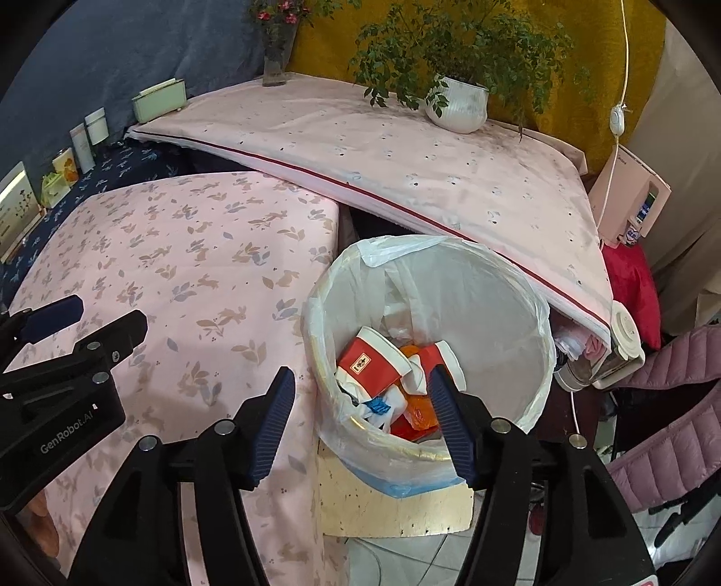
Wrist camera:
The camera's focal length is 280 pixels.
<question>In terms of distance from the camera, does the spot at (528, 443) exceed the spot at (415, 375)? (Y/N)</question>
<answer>N</answer>
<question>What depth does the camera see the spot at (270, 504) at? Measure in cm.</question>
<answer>15.6 centimetres</answer>
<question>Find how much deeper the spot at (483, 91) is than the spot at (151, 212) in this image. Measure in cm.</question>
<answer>12.8 centimetres</answer>
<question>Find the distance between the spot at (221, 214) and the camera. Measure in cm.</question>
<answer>33.9 centimetres</answer>
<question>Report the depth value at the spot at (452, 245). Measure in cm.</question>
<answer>31.4 centimetres</answer>
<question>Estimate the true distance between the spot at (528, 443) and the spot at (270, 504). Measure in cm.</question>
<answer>18.1 centimetres</answer>
